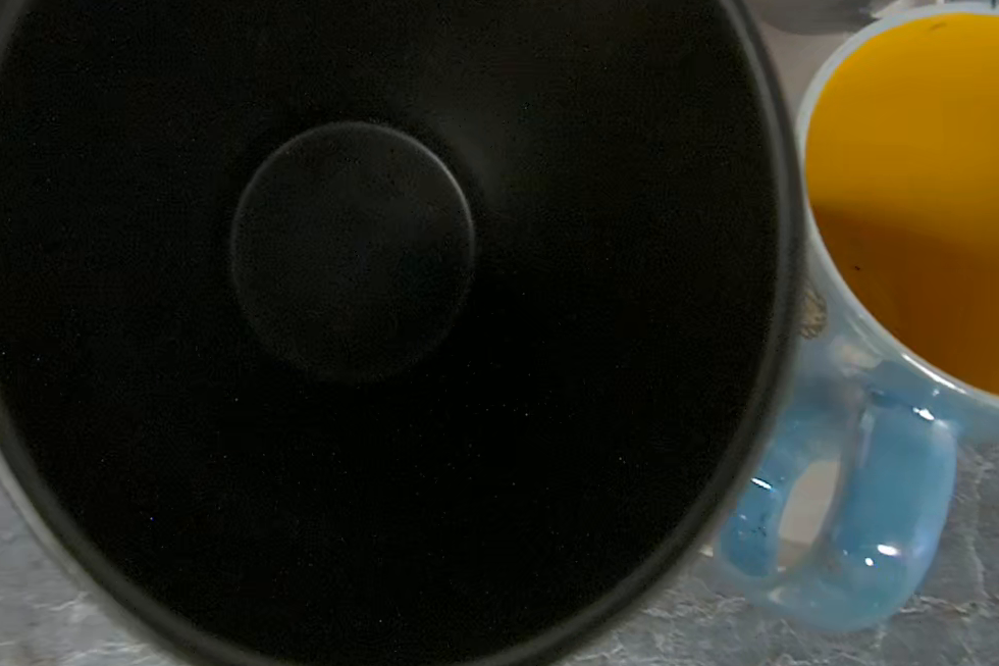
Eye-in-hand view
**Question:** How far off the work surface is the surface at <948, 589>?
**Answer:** 0 mm

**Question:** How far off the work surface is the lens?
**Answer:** 252 mm

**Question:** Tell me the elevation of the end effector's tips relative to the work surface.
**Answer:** 146 mm

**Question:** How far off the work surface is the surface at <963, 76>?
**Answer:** 105 mm

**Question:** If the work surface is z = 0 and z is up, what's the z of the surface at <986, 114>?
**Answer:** 98 mm

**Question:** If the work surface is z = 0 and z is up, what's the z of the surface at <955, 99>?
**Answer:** 99 mm

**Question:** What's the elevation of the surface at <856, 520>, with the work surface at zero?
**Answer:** 103 mm

